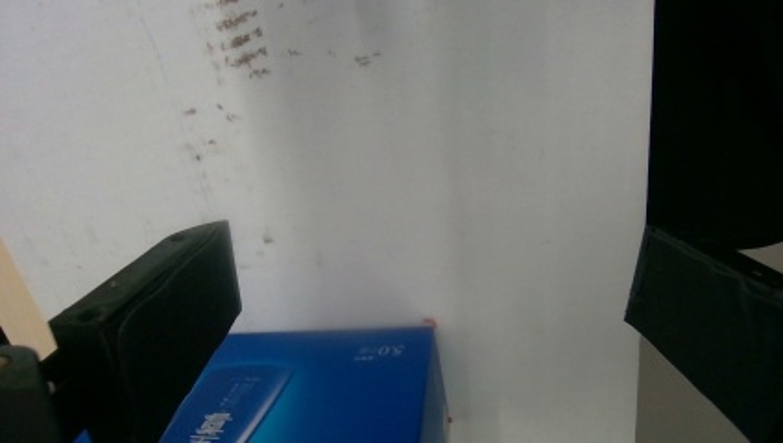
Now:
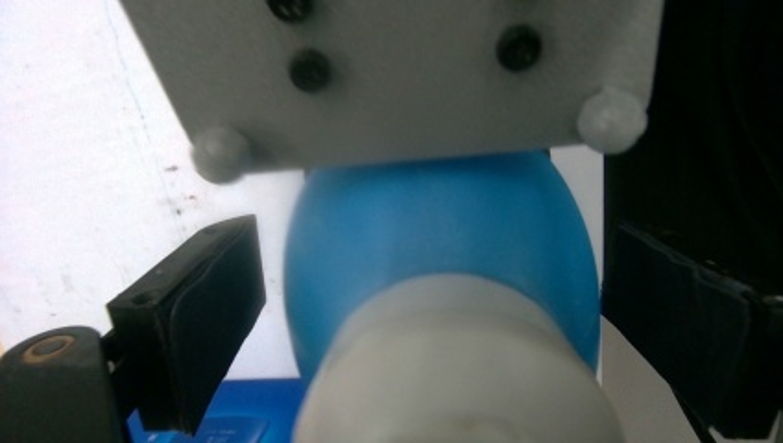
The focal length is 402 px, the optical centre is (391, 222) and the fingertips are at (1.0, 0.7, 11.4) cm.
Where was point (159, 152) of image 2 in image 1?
[177, 94]
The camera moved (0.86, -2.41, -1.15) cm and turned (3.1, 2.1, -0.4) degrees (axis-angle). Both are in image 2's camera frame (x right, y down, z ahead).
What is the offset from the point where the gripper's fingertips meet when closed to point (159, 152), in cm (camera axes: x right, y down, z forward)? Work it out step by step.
Same point in image 1: (177, 94)
Lens distortion: small
Corrected for the turn = (177, 94) rotated by (-3.1, -2.1, 0.4) degrees = (162, 114)
Parallax in y = 114 − 152 = -38 px
Pixels from centre = 114 − 222 = -108 px
Depth = (focal length × move down − pixels from centre × move ahead) ÷ parallax = (402 × (-2.41) − (-108) × (-1.15)) ÷ (-38) = (-968.82 − 124.2) ÷ (-38) = -1093.02 ÷ (-38) = 28.8 cm
Right of the camera = (x − centre x) × depth ÷ focal length = (159 − 391) × 28.8 ÷ 402 = -16.6 cm
Down from the camera = (y − centre y) × depth ÷ focal length = (152 − 222) × 28.8 ÷ 402 = -5.0 cm
Offset = (right, down, depth) − fingertips = (-16.6, -5.0, 28.8) − (1.0, 0.7, 11.4) = (-17.6, -5.7, 17.4) cm
Between the fingers? no
